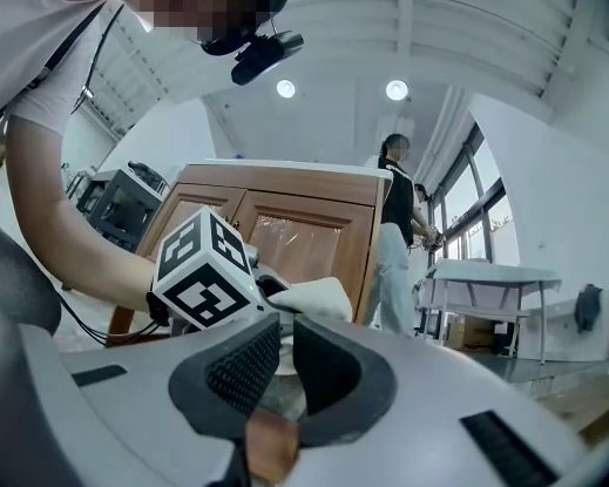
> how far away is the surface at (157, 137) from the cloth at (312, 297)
424.3 cm
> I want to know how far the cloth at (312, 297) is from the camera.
22.6 cm
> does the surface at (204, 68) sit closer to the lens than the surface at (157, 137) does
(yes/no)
Yes
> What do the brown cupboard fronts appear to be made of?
Wood
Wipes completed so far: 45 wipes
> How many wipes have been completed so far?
So far, 45 wipes have been completed.
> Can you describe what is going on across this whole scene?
A person leans in close to the camera beside a wooden cabinet with a light top, with a cube covered in black and white markers at their wrist. Dark gripper jaws are in the foreground, while other people stand near large windows in a bright room with a white ceiling.
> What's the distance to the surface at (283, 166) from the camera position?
39.8 cm
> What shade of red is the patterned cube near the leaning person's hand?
It isn't red; it's black and white.
